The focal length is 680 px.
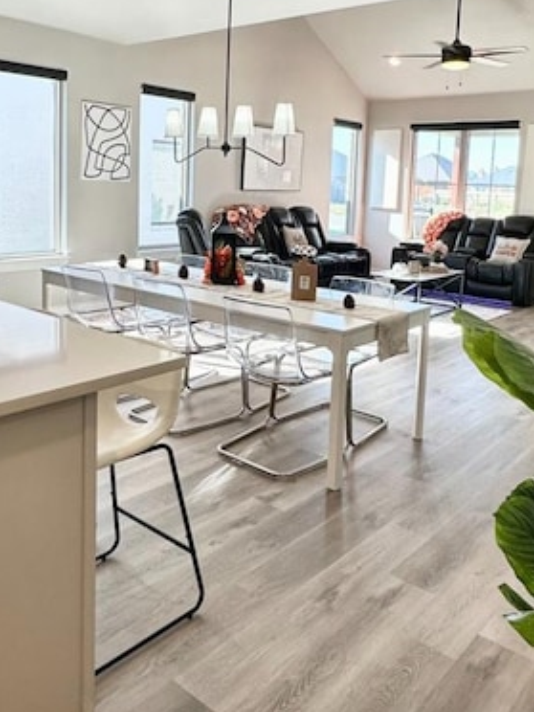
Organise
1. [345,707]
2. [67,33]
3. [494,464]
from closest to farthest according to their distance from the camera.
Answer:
[345,707], [494,464], [67,33]

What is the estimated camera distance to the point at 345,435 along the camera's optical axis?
11.7 feet

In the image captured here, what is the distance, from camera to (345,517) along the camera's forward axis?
3000 millimetres

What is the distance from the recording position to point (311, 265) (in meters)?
3.74

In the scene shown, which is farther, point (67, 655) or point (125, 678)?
point (125, 678)

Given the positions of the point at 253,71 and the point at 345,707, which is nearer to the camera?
the point at 345,707

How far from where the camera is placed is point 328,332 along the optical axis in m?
3.15

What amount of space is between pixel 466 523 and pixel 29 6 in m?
5.00

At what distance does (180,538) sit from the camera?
2.74m

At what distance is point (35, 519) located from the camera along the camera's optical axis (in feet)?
5.05

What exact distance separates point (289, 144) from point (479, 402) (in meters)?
5.34

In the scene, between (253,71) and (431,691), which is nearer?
(431,691)

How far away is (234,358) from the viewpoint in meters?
3.92

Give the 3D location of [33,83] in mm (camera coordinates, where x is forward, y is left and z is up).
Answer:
(6022, 2209, 2592)

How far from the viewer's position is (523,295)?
319 inches

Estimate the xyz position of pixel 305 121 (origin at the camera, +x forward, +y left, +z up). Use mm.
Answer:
(9026, -515, 3274)

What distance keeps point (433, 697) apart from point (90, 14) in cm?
544

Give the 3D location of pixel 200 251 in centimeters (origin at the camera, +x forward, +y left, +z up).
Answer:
(731, 75, 119)

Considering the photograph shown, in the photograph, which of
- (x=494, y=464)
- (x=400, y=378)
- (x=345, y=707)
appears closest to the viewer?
(x=345, y=707)

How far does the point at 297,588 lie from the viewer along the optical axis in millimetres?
2501

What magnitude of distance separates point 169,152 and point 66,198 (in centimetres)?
151

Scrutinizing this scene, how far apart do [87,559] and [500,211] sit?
8.74 metres

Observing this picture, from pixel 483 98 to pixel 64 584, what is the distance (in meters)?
9.13
